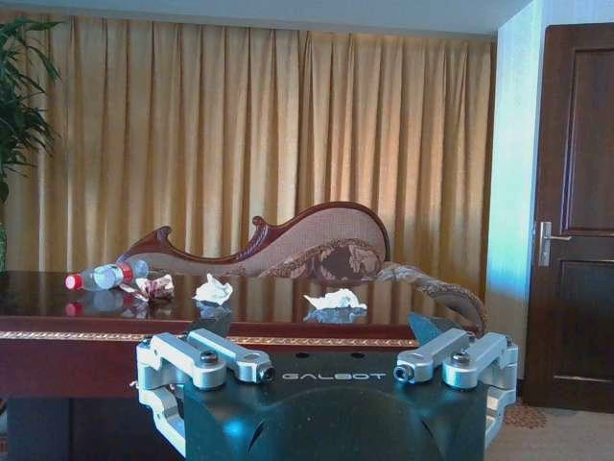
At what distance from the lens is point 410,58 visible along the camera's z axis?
2856 mm

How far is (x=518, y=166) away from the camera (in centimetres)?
218.6

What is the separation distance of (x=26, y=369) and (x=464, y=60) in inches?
126.92

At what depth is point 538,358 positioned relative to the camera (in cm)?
201.7

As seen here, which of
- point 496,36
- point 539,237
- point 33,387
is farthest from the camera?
point 496,36

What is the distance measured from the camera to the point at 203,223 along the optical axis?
2.808 metres

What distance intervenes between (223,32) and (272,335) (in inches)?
105.85

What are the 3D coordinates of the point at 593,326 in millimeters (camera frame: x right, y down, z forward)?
(1531, 496, 1968)

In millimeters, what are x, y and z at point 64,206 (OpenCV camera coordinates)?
(-1751, -193, 2729)

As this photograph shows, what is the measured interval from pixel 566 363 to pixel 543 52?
166.7 centimetres

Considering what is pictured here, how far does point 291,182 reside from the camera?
2.765 metres

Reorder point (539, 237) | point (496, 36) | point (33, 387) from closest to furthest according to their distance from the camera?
point (33, 387) < point (539, 237) < point (496, 36)

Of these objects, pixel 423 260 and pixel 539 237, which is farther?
pixel 423 260

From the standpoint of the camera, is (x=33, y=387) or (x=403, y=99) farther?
(x=403, y=99)

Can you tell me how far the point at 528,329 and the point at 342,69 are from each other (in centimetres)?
214.8

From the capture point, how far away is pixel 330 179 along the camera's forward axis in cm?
287.7

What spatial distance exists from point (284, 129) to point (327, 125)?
0.333 metres

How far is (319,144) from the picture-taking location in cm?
283.4

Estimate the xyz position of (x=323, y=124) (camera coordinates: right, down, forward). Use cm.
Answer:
(15.2, -81.4, 283.1)

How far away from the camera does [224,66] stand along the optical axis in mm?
2751

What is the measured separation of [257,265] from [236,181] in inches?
32.02

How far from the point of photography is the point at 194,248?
2.798 metres
